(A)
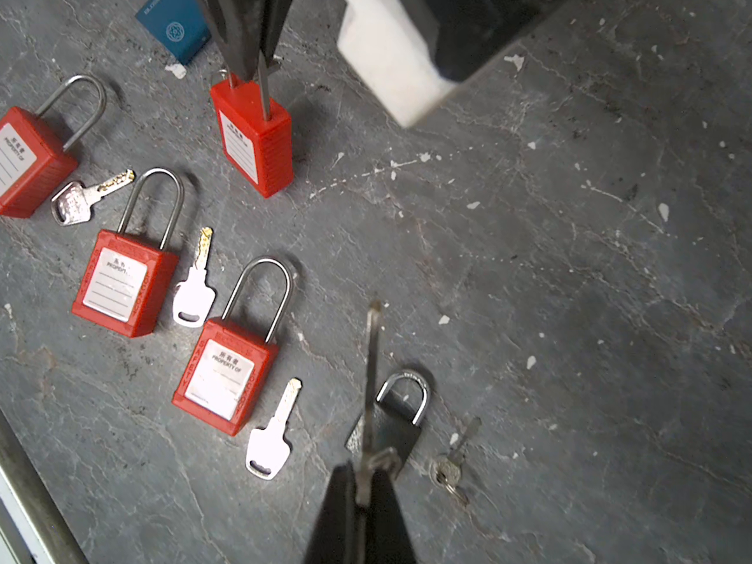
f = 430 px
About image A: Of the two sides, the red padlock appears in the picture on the left.
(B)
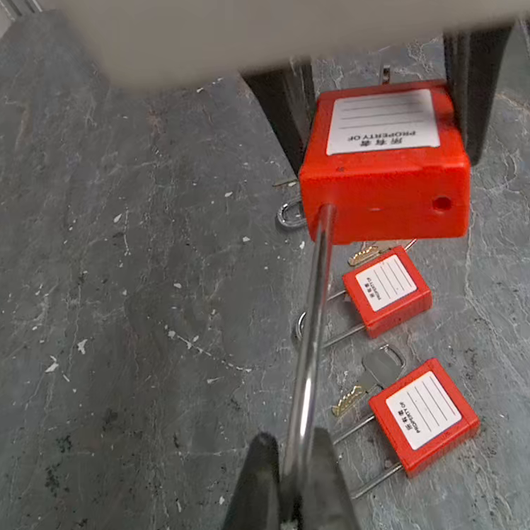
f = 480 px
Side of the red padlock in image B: right.
